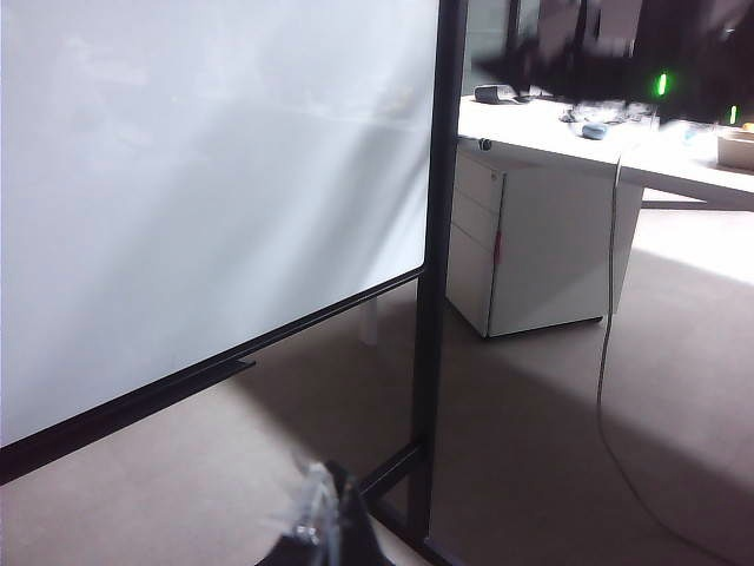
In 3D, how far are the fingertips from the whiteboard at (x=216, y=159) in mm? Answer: 432
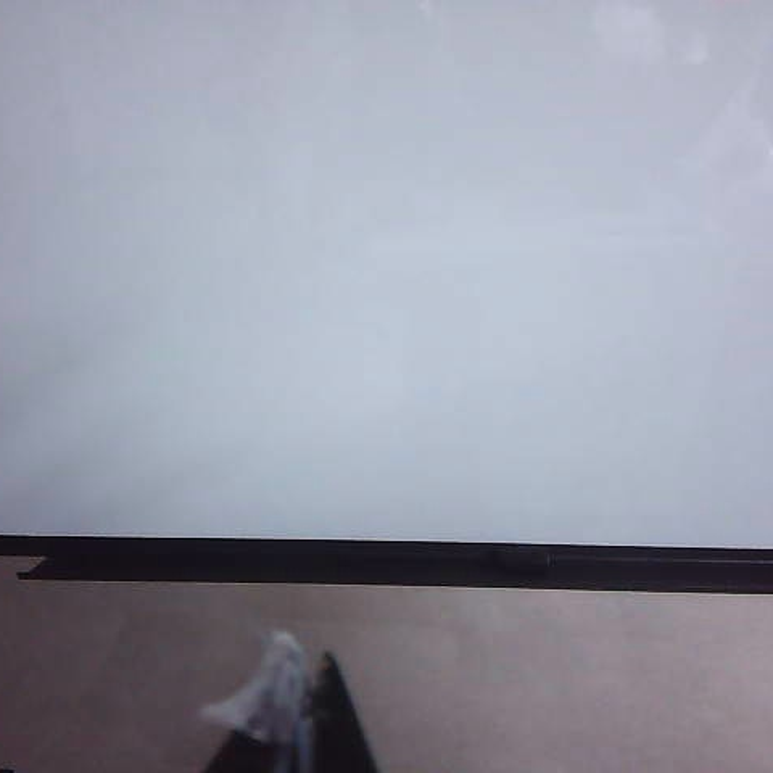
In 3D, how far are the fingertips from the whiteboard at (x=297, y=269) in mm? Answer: 322
